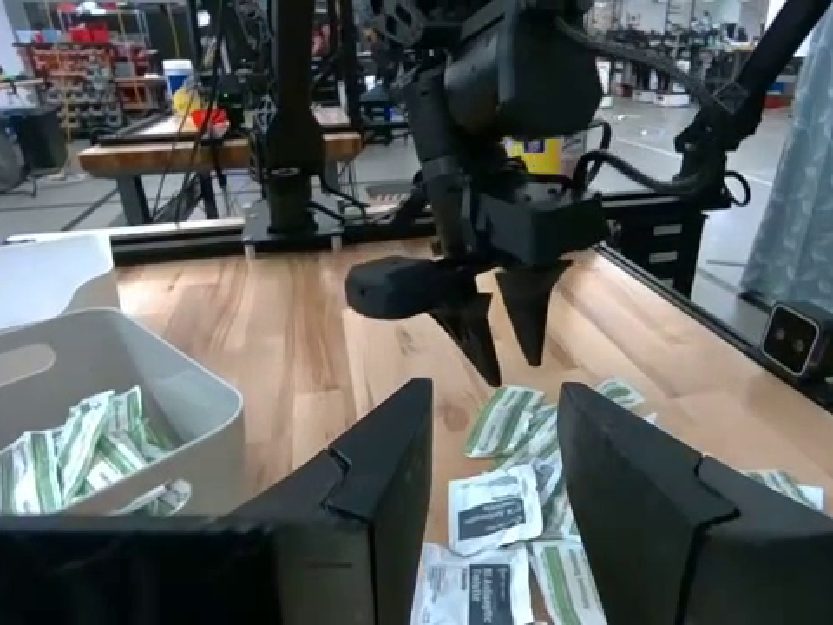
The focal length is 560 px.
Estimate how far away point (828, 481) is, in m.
0.319
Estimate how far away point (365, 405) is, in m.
0.403
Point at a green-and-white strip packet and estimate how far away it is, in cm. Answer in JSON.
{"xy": [502, 424], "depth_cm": 37.6}
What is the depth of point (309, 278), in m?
0.628
